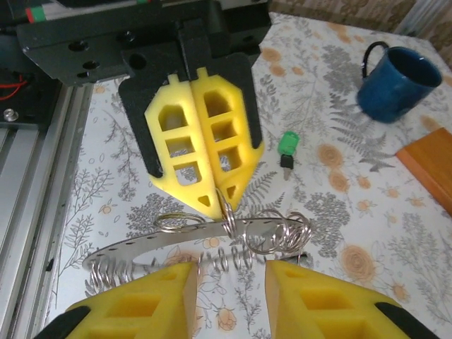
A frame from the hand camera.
- which direction should the robot hand go, and how much, to face the blue mug straight on
Give it in metres.
= 0.245 right / 0.027 up
- how far forward along the gripper's axis is the blue mug relative to the finger tips
Give it in metres.
= 0.325
